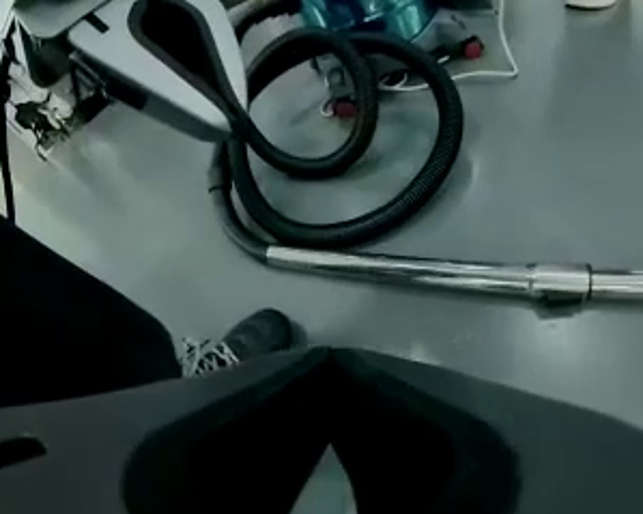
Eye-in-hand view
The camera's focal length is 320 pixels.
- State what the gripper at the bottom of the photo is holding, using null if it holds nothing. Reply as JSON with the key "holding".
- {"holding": null}
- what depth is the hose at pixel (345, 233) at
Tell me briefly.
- From where the picture was taken, the hose at pixel (345, 233) is about 19.2 inches away.
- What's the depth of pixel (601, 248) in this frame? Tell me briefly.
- Pixel (601, 248) has a depth from the camera of 13.0 inches.
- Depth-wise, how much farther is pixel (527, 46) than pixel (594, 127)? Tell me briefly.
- The difference in camera distance, pixel (527, 46) minus pixel (594, 127), is 6.1 inches.
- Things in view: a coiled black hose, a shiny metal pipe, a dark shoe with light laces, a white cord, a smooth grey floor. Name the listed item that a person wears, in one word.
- Shoe
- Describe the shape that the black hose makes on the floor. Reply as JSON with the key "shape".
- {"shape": "coiled loops"}
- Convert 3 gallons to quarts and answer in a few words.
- 12 quarts
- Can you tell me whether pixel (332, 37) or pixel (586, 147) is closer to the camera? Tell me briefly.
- Looking at pixel (332, 37) and pixel (586, 147), what sits nearer the lens is pixel (586, 147).
